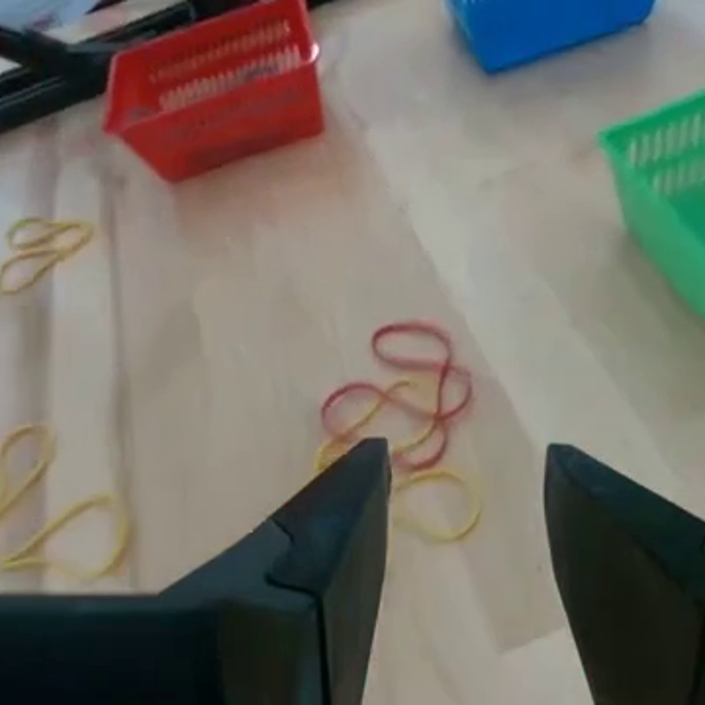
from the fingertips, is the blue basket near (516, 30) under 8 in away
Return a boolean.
false
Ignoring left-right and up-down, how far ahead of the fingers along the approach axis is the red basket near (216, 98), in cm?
34.6 cm
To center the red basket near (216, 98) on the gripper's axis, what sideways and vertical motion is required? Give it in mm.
left 138 mm, up 68 mm
